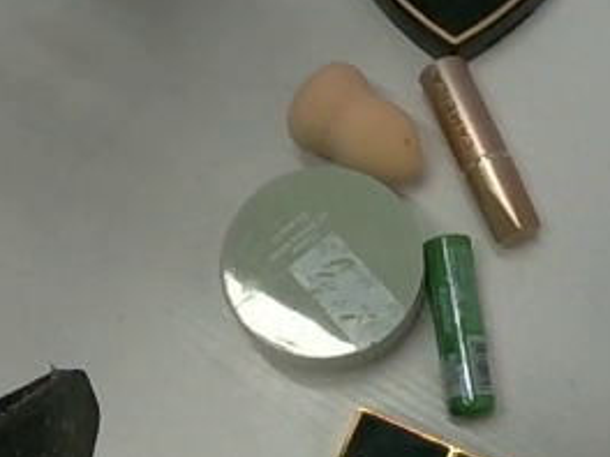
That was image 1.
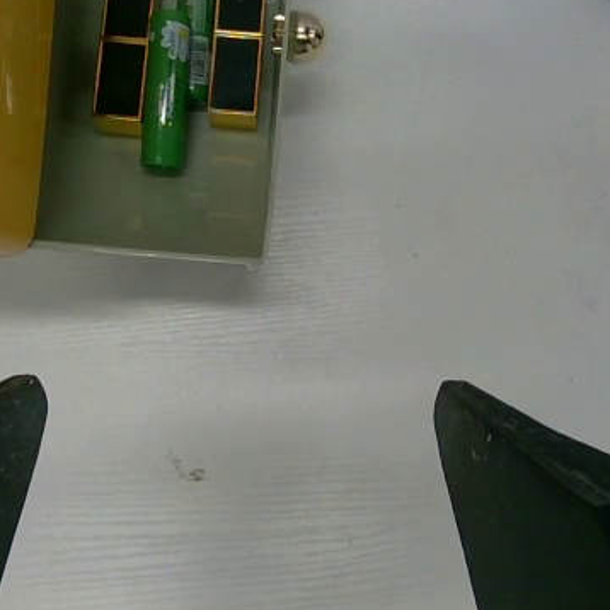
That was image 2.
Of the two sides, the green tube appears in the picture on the left.
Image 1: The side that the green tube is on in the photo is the right.
